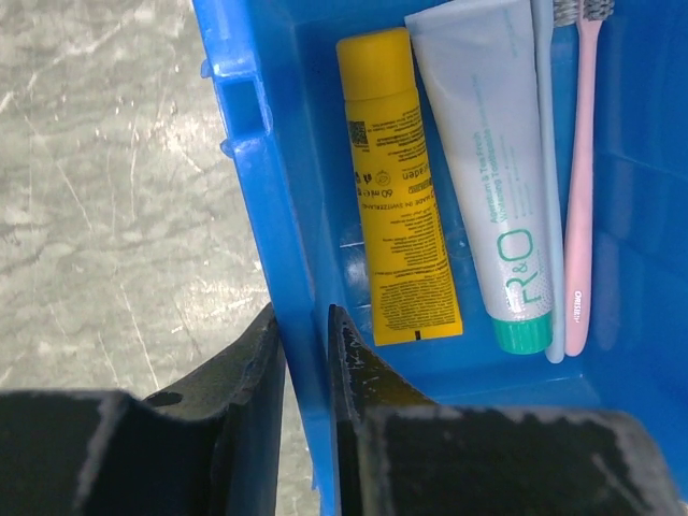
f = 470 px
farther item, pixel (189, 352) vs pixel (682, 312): pixel (189, 352)
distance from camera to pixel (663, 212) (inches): 7.1
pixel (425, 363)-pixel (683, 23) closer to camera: pixel (683, 23)
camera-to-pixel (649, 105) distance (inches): 6.9
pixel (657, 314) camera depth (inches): 7.7
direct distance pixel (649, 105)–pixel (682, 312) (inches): 3.1
